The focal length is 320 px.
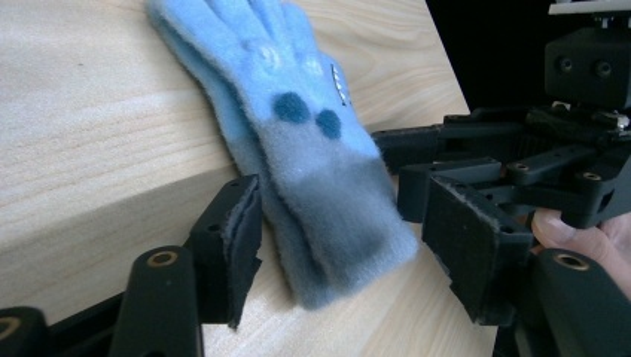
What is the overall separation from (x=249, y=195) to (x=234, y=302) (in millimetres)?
27

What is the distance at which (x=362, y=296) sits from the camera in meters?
0.150

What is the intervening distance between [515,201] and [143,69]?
134 mm

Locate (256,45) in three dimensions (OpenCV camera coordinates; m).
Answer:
(-0.020, -0.046, 0.112)

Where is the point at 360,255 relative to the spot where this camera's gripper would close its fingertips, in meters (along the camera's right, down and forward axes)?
(0.007, 0.020, 0.003)

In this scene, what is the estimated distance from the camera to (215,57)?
10.5 centimetres

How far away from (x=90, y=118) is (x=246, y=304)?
0.235 feet

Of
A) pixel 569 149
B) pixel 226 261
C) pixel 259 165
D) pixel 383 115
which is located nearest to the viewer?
pixel 226 261

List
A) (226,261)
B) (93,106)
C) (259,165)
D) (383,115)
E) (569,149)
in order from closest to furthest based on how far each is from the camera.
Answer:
1. (226,261)
2. (93,106)
3. (259,165)
4. (569,149)
5. (383,115)

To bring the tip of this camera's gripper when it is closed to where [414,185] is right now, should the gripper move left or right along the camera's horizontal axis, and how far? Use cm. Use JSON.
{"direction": "right", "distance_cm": 2.5}

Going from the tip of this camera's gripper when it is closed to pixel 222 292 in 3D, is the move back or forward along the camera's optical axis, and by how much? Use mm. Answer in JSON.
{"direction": "back", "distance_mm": 47}

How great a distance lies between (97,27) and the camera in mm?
95

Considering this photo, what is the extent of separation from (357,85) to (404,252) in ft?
0.383

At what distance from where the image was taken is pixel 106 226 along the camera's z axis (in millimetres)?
83

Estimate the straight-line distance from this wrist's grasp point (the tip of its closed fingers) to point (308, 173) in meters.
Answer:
0.015

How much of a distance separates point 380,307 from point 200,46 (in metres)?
0.137

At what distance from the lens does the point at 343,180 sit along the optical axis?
0.123m

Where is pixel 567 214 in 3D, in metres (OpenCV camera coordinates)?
(0.096, 0.014, 0.122)

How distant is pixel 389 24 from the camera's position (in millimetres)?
271

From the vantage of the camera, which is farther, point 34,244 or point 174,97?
point 174,97

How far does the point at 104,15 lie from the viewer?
97 mm

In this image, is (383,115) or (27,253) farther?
(383,115)

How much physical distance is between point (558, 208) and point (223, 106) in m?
0.129

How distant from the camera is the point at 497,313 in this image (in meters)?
0.069

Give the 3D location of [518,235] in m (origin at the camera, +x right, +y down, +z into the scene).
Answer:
(0.041, 0.011, 0.064)

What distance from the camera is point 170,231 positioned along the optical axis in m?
0.094

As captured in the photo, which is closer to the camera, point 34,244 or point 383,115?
point 34,244
